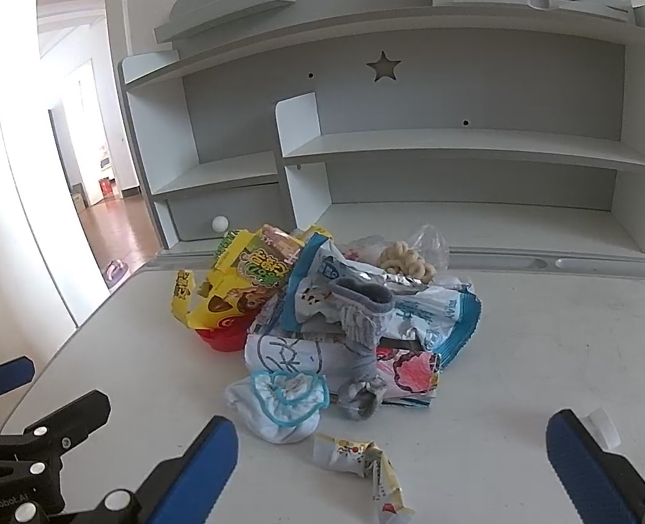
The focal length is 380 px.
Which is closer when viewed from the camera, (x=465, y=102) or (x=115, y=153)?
(x=465, y=102)

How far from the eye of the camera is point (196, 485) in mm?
80

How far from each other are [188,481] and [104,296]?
68.05 inches

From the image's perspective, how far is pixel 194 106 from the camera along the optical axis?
651mm

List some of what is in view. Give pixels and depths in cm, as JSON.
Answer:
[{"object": "small white cap", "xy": [603, 426], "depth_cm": 18.1}, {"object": "crumpled wrapper", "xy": [367, 469], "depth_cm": 21.6}, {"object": "blue-and-white packet", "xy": [435, 311], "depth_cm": 28.9}]

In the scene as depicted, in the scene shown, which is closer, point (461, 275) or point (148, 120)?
point (461, 275)

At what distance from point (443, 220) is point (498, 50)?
0.907ft

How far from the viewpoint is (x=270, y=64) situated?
57.4cm

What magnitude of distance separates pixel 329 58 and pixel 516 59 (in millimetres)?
279

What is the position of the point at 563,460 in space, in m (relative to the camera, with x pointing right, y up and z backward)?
(0.064, -0.053, -0.078)

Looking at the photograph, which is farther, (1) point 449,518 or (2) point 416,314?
(2) point 416,314

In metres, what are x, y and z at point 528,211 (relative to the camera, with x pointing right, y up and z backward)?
(0.310, 0.086, -0.522)

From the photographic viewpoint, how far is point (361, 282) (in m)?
0.27

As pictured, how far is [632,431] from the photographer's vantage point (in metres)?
0.18

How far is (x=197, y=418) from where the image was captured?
0.29 m

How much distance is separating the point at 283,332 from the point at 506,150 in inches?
12.42

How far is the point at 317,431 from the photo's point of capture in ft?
0.85

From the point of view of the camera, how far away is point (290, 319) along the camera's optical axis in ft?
1.05
